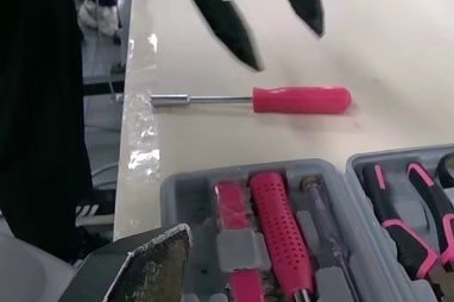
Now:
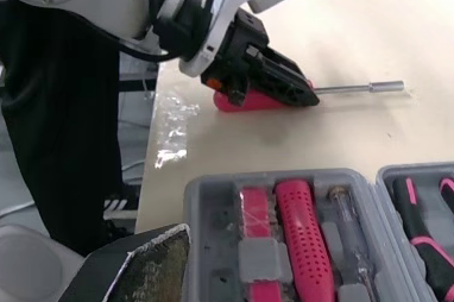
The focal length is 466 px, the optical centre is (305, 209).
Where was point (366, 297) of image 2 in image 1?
[343, 279]
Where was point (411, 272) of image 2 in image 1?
[384, 253]
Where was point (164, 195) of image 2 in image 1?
[140, 194]
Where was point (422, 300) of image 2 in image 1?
[395, 278]
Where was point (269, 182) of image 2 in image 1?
[243, 176]
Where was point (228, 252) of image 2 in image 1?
[207, 245]
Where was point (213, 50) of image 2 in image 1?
moved
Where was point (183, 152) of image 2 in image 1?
[156, 152]
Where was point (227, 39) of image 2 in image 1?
moved
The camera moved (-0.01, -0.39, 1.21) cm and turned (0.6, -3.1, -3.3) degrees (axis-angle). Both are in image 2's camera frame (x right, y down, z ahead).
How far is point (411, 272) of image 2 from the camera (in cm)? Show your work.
Match in image 1: (384, 253)
Lens distortion: small
With the camera's turn undone = (384, 253) rotated by (-0.6, 3.1, 3.3) degrees = (407, 264)
Disparity in y = 264 - 272 = -8 px, too small to triangulate
Estimated depth ≈ 26.4 cm
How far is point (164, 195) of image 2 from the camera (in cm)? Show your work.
Match in image 1: (140, 194)
Lens distortion: small
With the camera's turn undone = (140, 194) rotated by (-0.6, 3.1, 3.3) degrees = (169, 191)
Disparity in x = 169 - 164 = 5 px, too small to triangulate
Estimated depth ≈ 32.6 cm
